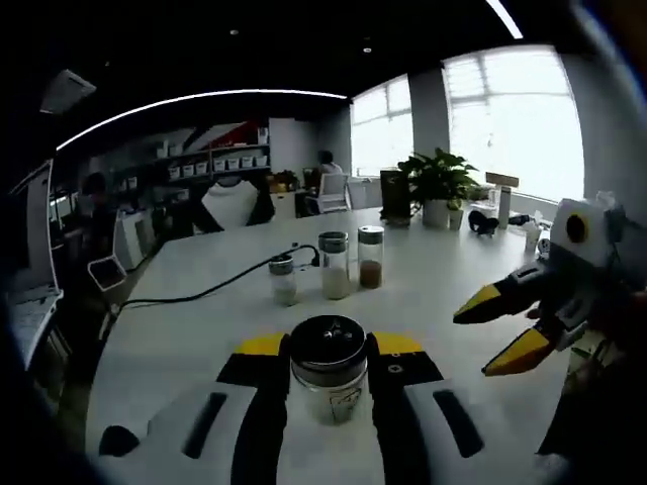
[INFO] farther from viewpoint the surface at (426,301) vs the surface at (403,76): surface at (403,76)
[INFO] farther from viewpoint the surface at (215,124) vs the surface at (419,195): surface at (215,124)
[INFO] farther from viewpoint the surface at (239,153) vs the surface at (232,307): surface at (239,153)
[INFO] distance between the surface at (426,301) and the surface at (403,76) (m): 3.56
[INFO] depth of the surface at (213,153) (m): 4.20
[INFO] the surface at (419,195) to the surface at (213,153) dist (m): 4.94
